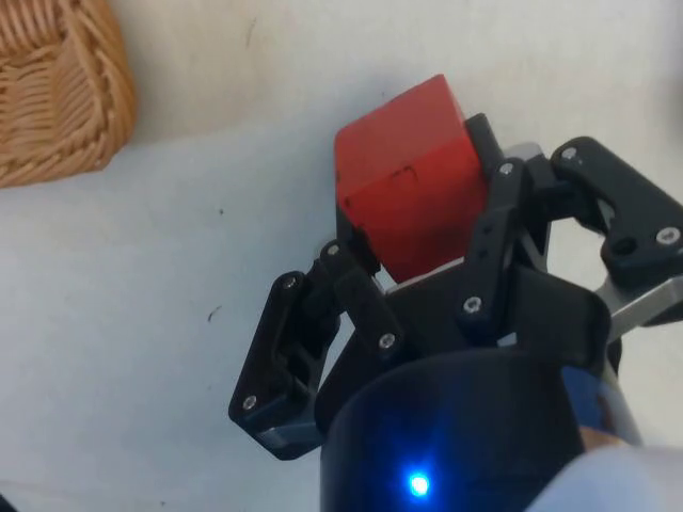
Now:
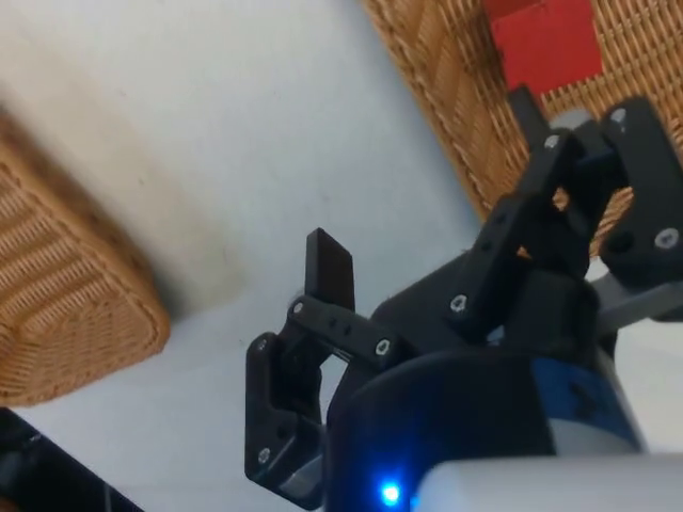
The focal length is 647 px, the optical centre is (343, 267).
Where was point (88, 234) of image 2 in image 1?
out of view
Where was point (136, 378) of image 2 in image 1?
[14, 234]
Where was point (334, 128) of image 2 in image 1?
out of view
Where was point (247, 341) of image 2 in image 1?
[230, 214]
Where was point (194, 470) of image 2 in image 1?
[67, 409]
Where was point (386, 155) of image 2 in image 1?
out of view
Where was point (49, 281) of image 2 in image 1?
out of view
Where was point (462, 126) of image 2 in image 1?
out of view
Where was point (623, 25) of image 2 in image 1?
out of view
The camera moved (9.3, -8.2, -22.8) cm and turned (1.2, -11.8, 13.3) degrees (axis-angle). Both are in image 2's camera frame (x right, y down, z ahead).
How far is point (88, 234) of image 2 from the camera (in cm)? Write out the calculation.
Same point in image 1: out of view, so can't triangulate
Depth by eye ≈ 43.9 cm
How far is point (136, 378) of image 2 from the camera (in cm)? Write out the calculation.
Same point in image 1: (14, 234)
Lens distortion: small
Without the rotation = (14, 234) rotated by (-1.2, 11.8, -13.3) degrees = (169, 306)
Shift in y = 306 - 378 = -72 px
Pixels from centre = 306 - 267 = 39 px
Depth = (focal length · move down - pixels from centre · move ahead) / shift = (647 · (-8.2) - 39 · (-22.8)) / (-72) = (-5305.4 - (-889.2)) / (-72) = -4416.2 / (-72) = 61.3 cm
